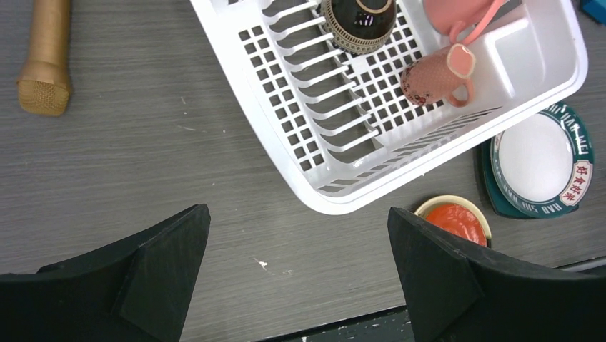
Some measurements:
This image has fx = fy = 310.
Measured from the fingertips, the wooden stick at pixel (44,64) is 37 cm away.
